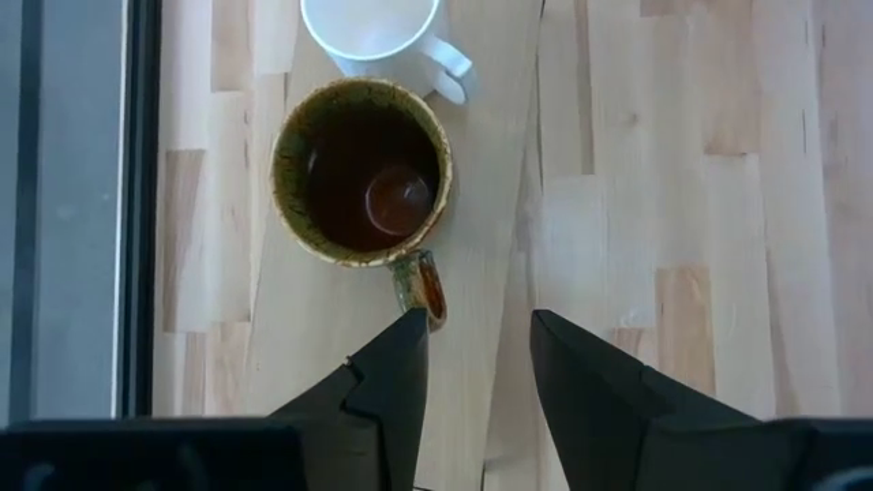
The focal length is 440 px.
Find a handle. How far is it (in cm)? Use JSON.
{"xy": [453, 74], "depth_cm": 26.9}
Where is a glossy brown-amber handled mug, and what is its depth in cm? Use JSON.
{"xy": [341, 183], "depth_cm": 30.5}
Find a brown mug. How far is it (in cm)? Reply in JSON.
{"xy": [341, 97], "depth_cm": 24.1}
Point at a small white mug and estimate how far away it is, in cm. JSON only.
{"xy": [379, 36], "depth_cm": 27.3}
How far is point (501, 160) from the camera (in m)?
0.340
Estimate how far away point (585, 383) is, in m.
0.075
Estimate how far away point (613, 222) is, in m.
0.369
